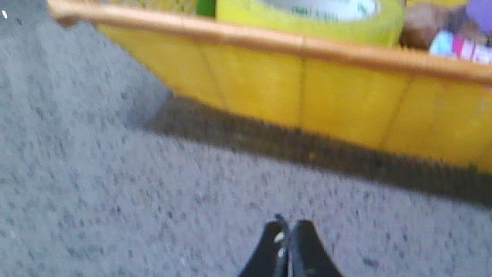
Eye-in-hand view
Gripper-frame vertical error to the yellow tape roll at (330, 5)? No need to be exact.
5 cm up
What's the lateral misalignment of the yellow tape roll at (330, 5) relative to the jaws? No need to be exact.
3 cm right
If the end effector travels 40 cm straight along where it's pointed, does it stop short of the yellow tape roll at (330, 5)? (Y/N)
N
